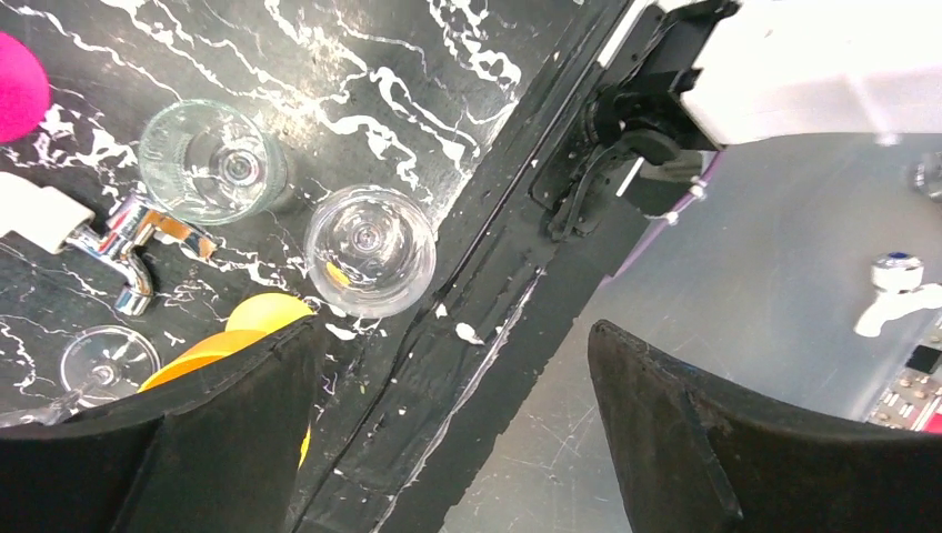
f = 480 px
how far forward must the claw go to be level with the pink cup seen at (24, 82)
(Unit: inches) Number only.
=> 9
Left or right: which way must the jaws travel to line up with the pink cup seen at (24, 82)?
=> left
